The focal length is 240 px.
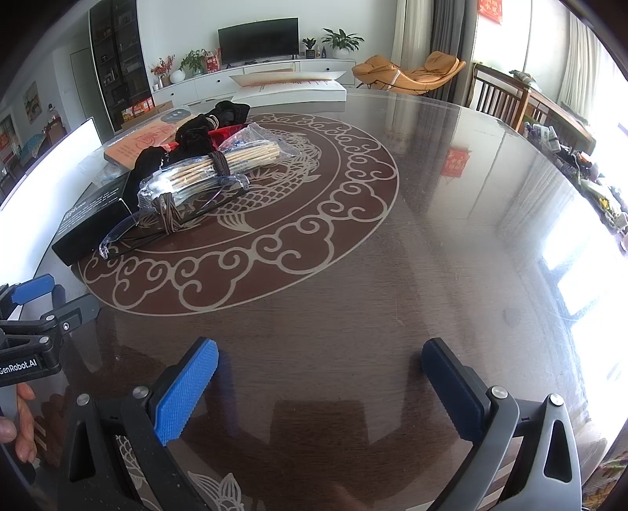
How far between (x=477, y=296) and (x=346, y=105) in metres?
0.365

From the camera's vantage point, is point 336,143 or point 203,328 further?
point 336,143

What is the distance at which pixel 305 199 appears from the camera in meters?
0.182

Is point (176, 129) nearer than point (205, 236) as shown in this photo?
No

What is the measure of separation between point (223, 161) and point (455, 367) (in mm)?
211

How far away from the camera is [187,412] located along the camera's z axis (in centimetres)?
7.1

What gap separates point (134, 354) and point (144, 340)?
0.012 meters

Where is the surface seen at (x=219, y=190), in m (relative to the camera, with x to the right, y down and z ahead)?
(-0.084, -0.067, 0.187)

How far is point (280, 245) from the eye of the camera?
154 millimetres

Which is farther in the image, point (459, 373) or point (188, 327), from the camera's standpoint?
point (188, 327)

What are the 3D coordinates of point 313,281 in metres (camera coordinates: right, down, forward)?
(-0.002, 0.007, 0.138)

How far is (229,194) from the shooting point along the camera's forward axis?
18.9 cm

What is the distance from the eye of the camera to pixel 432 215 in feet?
0.568

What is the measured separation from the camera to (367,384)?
4.10 inches

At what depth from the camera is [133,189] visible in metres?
0.163

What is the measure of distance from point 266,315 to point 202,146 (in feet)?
0.559

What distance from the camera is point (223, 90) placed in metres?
2.031

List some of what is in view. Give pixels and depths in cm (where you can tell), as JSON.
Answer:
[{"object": "white box", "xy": [291, 87], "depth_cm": 35.0}, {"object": "glasses", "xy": [165, 224]}, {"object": "table", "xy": [432, 256], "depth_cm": 14.9}, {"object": "brown hair tie", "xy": [220, 163]}]
